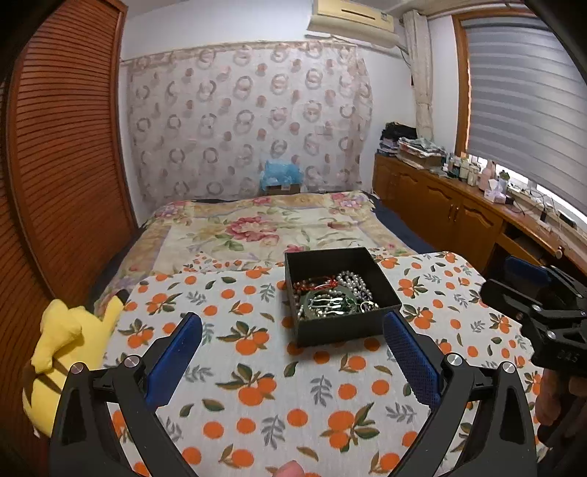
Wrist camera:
(1) please estimate depth for the surface at (117, 304)
A: 348.1 centimeters
B: 182.2 centimeters
C: 49.9 centimeters
D: 95.4 centimeters
Solution: C
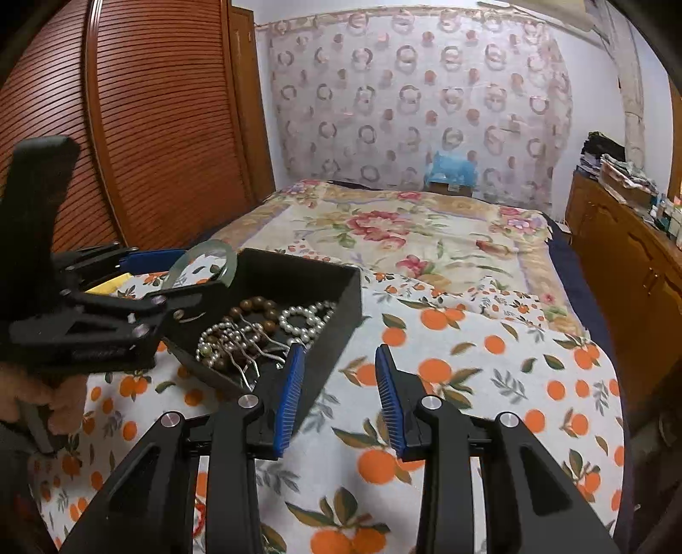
(2) please estimate depth for the surface at (369, 444)
A: 15.5 centimeters
B: 28.8 centimeters
C: 53.4 centimeters
D: 8.4 centimeters
Solution: A
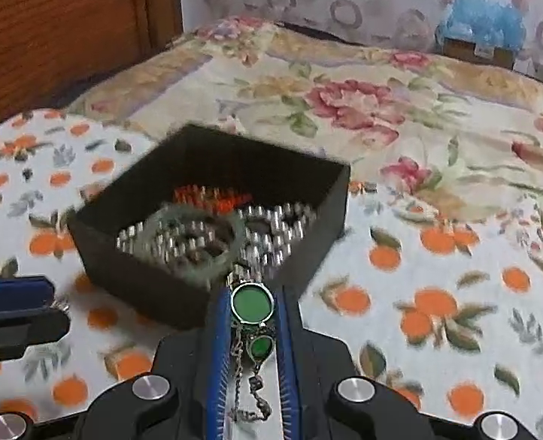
(3) please estimate depth for the surface at (320, 71)
A: 65.5 centimeters
B: 125.5 centimeters
C: 240.5 centimeters
Solution: B
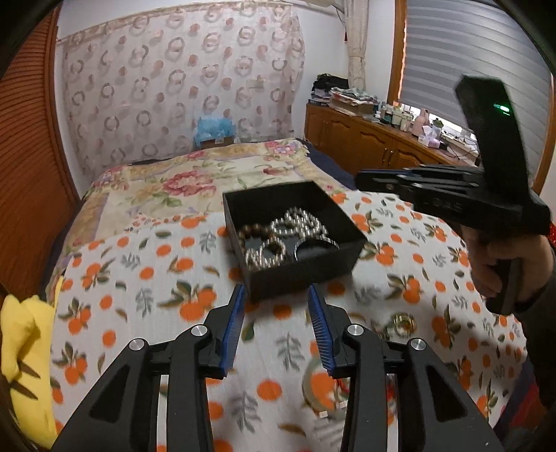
(4) please estimate depth for the surface at (325, 207)
A: 46.3 centimeters
B: 27.6 centimeters
Solution: B
